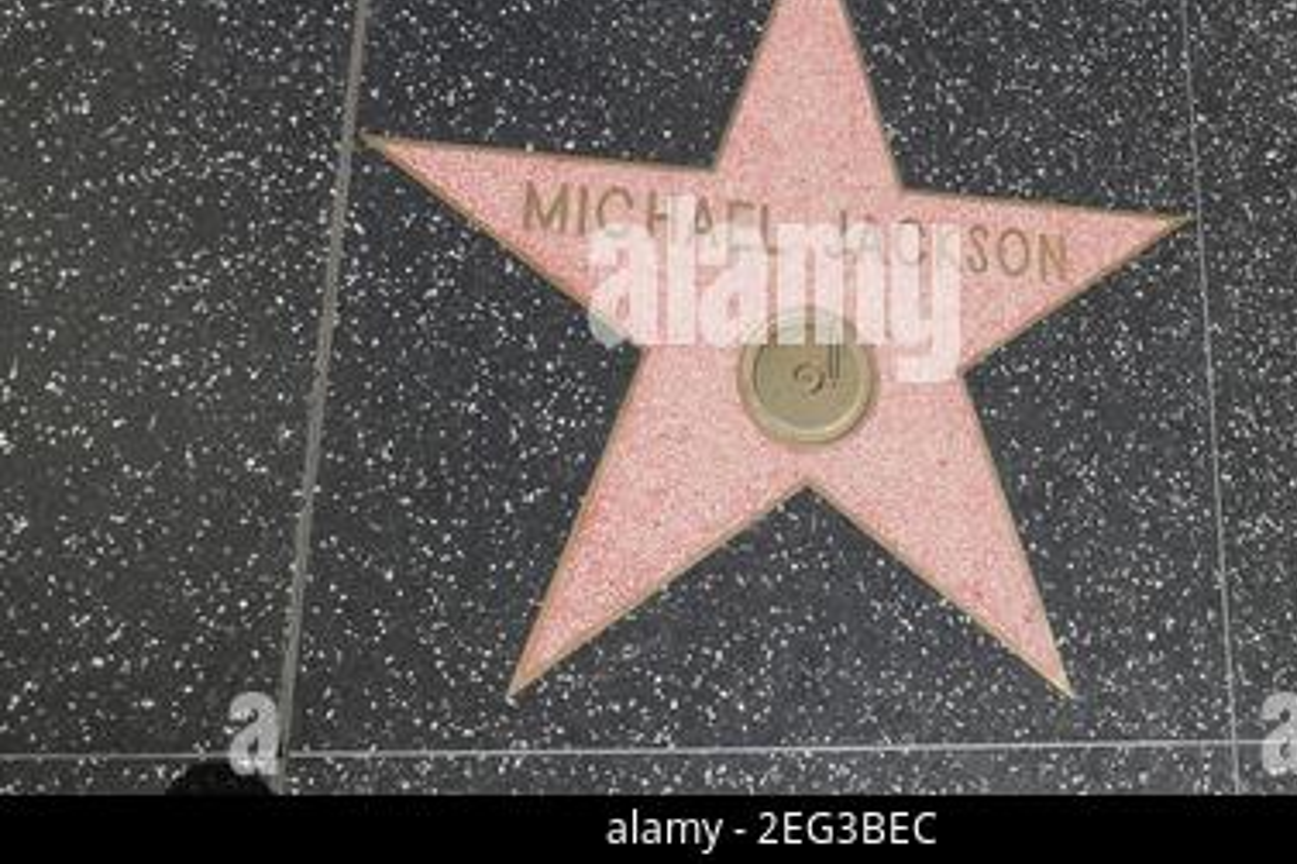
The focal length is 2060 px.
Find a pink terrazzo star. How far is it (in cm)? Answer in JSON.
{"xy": [696, 390], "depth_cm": 218.3}
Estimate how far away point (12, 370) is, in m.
2.06
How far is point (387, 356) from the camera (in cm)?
213.4
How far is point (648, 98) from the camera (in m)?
2.24
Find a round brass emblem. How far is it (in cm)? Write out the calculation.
Location: (806, 380)
Edge pixels: (741, 390), (875, 366)
Span in the image = √((875 - 741)² + (390 - 366)²) = 136 px
Actual span ≈ 14.7 cm
Distance from the camera = focal length × actual span / span in the image = 2060 × 14.7 / 136 = 222.7 cm
